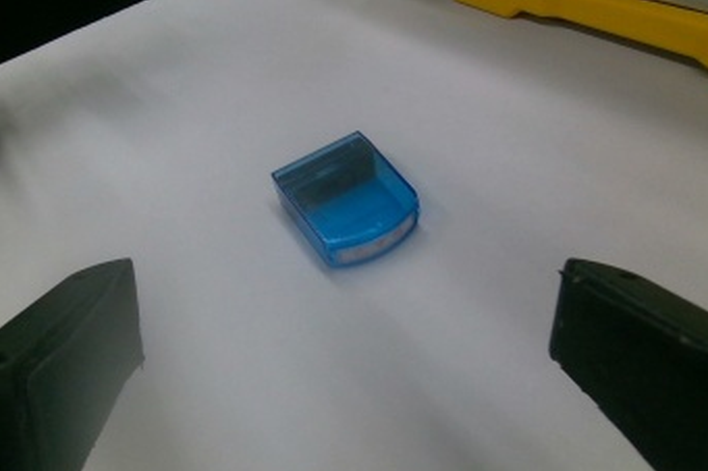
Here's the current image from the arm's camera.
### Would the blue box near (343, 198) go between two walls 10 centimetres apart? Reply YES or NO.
YES

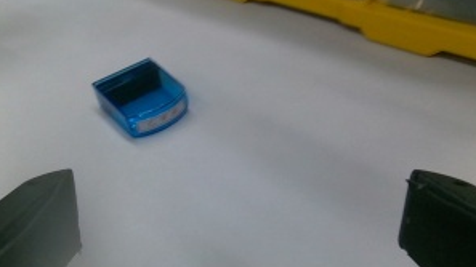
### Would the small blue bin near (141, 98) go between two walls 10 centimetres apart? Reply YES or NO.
YES

